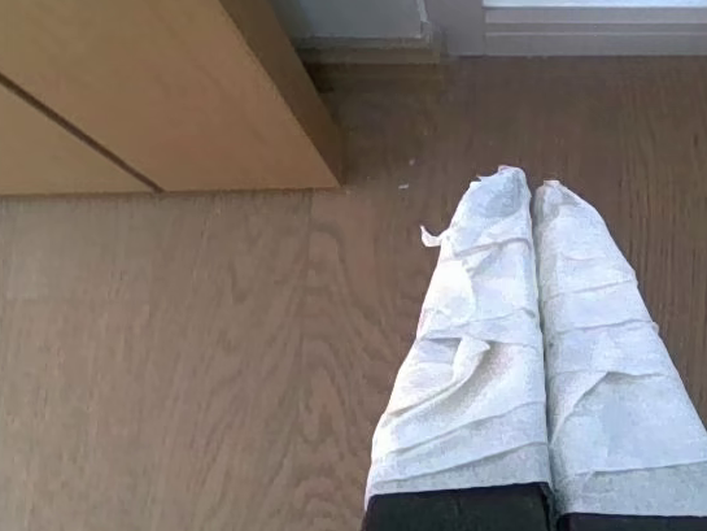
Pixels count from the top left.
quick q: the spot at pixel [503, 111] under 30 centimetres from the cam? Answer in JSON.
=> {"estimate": false}
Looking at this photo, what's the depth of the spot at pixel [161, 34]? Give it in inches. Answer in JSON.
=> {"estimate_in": 17.5}
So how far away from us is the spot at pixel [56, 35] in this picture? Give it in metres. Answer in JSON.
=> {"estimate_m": 0.452}
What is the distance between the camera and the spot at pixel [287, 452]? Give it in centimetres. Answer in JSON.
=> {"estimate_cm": 71.1}
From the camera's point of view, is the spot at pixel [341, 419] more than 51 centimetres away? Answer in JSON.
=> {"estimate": true}
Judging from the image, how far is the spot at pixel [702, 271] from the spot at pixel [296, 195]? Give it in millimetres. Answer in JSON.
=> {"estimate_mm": 356}
